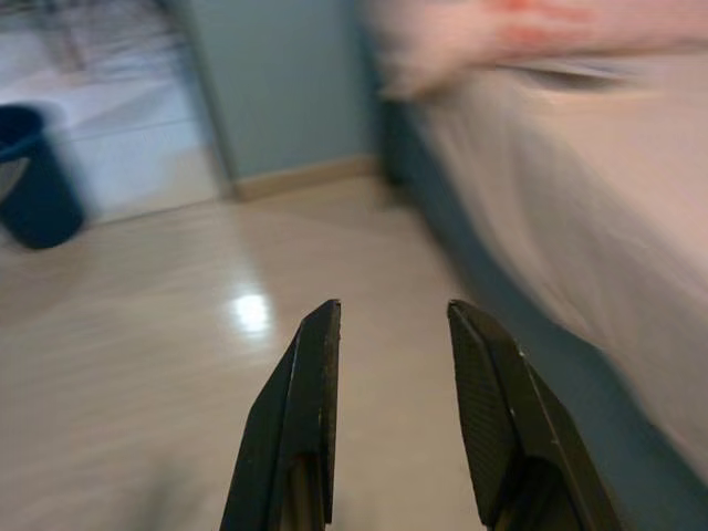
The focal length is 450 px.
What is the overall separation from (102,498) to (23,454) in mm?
188

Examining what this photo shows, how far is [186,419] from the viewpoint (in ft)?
2.849

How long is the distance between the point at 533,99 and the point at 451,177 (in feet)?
0.774

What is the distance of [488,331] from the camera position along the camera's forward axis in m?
0.089

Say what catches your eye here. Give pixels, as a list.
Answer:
- dark blue bin (34, 177)

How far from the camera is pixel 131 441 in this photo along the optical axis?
85.0cm

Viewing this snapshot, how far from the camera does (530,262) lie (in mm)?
662

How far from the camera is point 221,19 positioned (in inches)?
37.93

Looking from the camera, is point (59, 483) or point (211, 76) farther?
point (211, 76)

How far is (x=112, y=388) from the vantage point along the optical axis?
2.990 feet

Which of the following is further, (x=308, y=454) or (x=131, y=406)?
(x=131, y=406)

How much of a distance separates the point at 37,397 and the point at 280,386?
1071mm

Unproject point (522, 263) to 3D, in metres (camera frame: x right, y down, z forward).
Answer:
(0.253, 0.005, 0.675)

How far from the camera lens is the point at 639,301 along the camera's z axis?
1.583ft

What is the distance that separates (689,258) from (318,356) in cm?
49.9

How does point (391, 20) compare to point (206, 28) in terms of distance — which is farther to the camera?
point (206, 28)

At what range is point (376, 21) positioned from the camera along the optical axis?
2.881 ft

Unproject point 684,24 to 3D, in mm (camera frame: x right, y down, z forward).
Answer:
(592, -422, 810)
